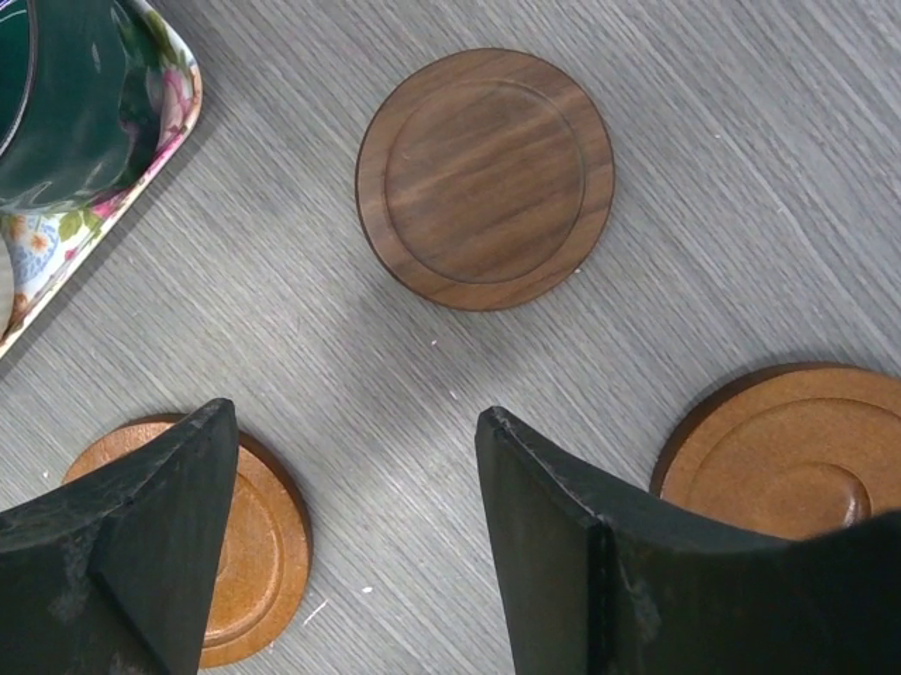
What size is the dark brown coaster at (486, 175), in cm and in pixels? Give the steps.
True span ≈ 9.0 cm
Opposite edges: (484, 48), (484, 311)
Apparent span = 311 − 48 = 263 px
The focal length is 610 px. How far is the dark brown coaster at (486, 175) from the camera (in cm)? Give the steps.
Distance = focal length × true span ÷ apparent span = 610 × 9.0 ÷ 263 = 20.9 cm
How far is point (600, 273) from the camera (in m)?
0.22
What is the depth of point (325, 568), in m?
0.25
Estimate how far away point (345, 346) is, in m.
0.23
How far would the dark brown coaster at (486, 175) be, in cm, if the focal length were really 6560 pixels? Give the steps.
Distance = focal length × true span ÷ apparent span = 6560 × 9.0 ÷ 263 = 224.5 cm
